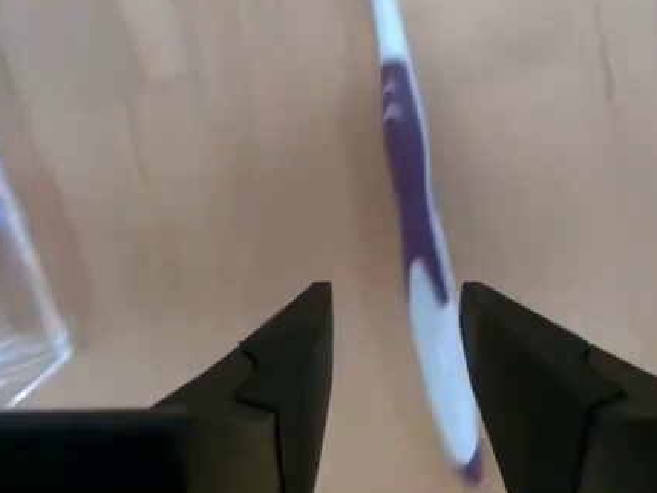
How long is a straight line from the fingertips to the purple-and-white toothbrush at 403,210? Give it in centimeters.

2.9 cm

